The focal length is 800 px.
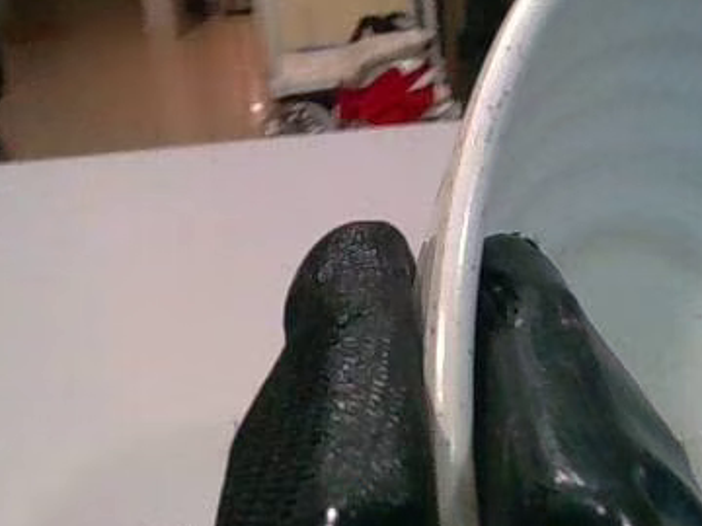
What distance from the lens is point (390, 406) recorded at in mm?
64

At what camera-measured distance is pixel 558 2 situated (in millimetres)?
78

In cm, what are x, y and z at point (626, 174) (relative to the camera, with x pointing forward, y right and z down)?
(13.3, 4.7, -1.5)

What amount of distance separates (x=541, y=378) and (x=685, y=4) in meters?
0.079

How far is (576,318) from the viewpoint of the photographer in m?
0.072

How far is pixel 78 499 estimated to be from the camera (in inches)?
12.32

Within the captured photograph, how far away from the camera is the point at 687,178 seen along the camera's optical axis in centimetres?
13.8

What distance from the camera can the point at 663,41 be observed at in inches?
4.76

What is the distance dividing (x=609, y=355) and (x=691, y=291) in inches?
3.34

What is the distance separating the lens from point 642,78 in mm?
124

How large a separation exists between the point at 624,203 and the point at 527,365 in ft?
0.259

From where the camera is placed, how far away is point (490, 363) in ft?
0.229

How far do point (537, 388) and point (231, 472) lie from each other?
0.082 ft

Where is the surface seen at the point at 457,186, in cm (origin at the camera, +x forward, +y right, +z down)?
(7.2, 1.0, -0.7)

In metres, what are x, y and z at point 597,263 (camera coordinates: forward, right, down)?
(0.135, 0.042, 0.000)

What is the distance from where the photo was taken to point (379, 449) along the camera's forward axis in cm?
6.0
